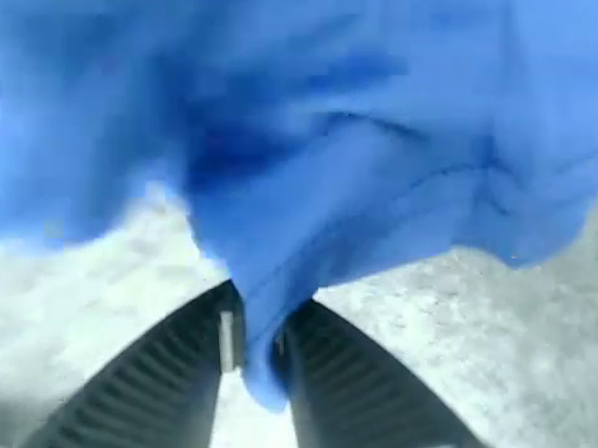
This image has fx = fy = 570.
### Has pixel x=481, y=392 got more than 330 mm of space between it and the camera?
no

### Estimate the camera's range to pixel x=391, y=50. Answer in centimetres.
14.1 cm

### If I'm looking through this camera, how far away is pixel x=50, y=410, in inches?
8.1 in

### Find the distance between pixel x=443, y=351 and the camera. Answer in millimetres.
203 mm

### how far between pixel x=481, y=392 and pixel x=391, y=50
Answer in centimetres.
13.4 cm

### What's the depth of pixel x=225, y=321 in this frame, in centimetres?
12.0 cm

